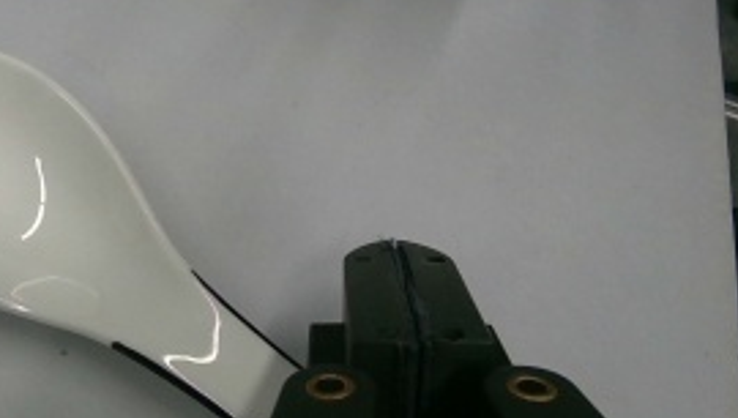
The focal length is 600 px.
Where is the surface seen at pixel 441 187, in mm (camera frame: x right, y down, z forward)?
(17, -5, 139)

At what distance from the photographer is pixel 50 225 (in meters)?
0.105

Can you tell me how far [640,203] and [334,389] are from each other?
10.9 centimetres

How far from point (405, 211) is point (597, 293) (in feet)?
0.149

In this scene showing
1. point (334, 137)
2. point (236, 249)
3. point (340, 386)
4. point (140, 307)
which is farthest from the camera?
point (334, 137)

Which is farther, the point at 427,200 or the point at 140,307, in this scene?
the point at 427,200

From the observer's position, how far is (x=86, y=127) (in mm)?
114

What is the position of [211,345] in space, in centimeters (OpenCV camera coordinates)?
(-2.6, 2.3, 9.7)

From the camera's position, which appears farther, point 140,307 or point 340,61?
point 340,61

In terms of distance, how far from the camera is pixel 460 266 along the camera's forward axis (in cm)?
12.8

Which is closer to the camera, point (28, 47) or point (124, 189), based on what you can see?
point (124, 189)

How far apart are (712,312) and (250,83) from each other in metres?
0.119

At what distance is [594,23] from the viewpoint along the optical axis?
0.597ft

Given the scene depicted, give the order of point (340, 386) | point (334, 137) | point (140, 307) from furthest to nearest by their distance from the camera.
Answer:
point (334, 137) > point (140, 307) > point (340, 386)

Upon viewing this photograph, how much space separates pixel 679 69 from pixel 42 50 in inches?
6.73

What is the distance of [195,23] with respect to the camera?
6.10 inches

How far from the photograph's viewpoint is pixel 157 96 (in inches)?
5.49

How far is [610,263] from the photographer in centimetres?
13.6

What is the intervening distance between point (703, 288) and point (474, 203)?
0.181 ft

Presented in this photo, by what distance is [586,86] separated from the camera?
0.167 metres

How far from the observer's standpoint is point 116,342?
0.312 ft

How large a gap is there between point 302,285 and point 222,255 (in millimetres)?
17

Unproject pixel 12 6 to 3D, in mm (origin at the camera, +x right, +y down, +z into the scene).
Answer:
(-89, -50, 147)
